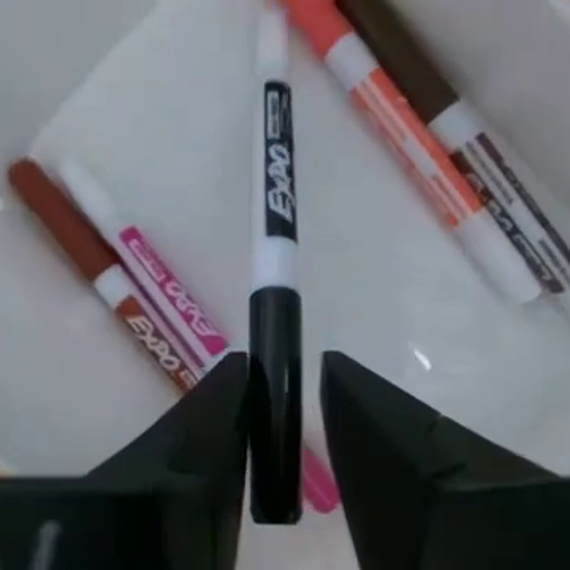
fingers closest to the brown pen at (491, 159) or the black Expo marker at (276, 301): black Expo marker
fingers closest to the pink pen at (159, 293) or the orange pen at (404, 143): pink pen
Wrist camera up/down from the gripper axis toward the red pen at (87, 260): up
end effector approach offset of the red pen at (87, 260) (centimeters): 5
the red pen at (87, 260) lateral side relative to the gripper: left
